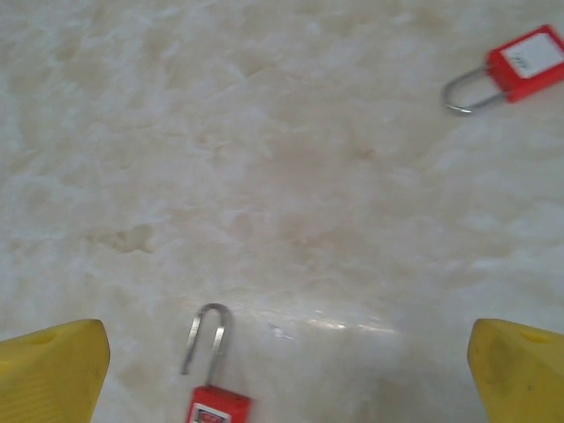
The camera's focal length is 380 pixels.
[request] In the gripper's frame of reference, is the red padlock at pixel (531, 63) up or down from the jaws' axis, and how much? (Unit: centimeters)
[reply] 4.1 centimeters up
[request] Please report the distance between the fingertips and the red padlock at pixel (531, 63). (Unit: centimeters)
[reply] 27.5 centimeters
